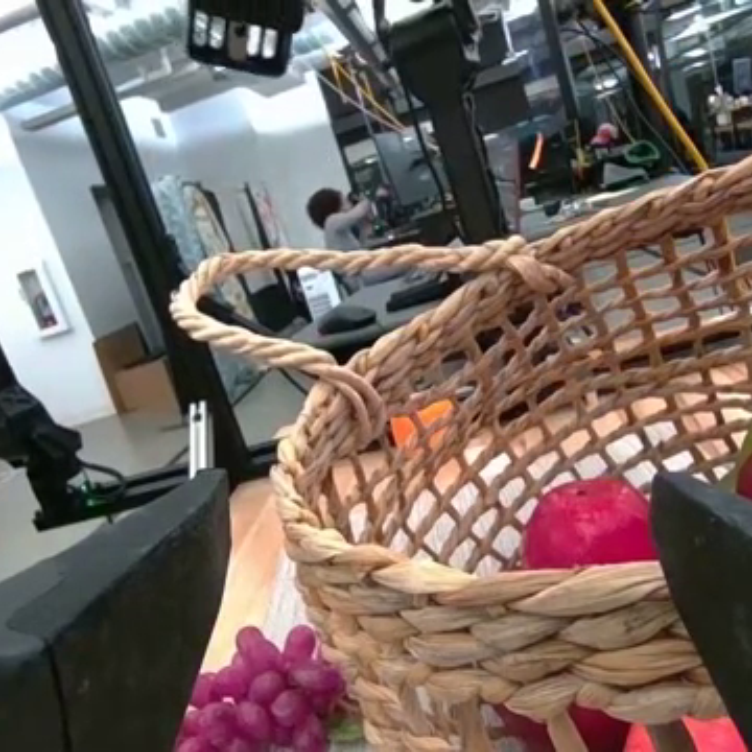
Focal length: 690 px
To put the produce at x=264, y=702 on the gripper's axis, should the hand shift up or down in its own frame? Move the gripper down.
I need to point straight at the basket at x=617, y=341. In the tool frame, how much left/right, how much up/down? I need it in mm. Move 106 mm right and 50 mm down.
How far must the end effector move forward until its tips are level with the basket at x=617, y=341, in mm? Something like 243 mm.
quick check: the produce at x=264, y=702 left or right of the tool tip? Going by the photo, left.
